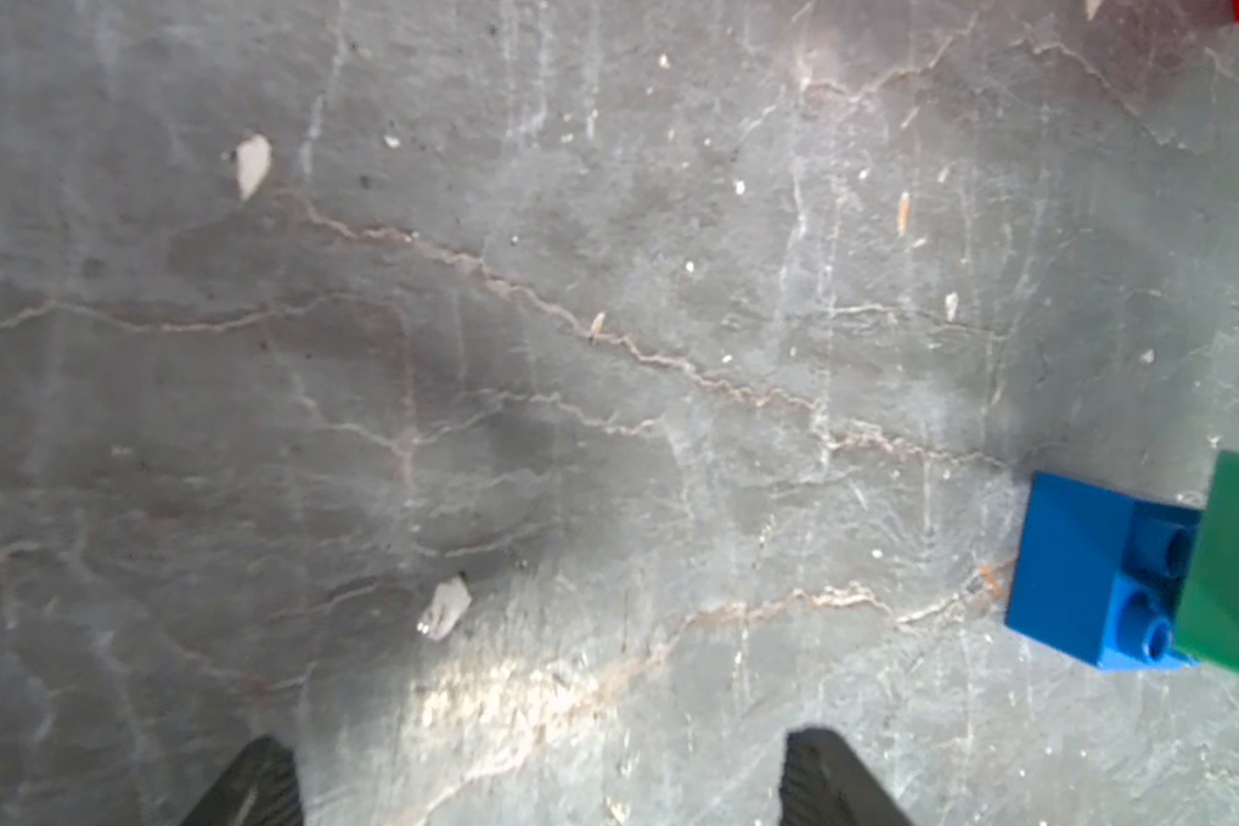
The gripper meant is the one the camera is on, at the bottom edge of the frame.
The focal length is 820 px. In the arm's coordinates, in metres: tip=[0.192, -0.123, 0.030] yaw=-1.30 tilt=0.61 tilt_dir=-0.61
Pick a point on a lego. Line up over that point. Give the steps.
Lego: pixel (1104, 544)
Going straight down, the gripper lands at: (460, 699)
Offset right in the image: about 0.128 m
Offset up in the image: about 0.004 m
Image right, in the arm's axes = (cos(yaw), sin(yaw)) = (cos(-1.30), sin(-1.30)) = (0.267, -0.964)
Image up, in the arm's axes = (-sin(yaw), cos(yaw)) = (0.964, 0.267)
Move = offset right * image right + offset up * image up = 0.128 * (0.267, -0.964) + 0.004 * (0.964, 0.267) = (0.038, -0.122) m
Target = tip + move = (0.192, -0.123) + (0.038, -0.122) = (0.230, -0.245) m
Length of the move = sqrt(0.038^2 + (-0.122)^2) = 0.128 m
Already lined up (within 0.02 m)? 0.128 >= 0.02, so no
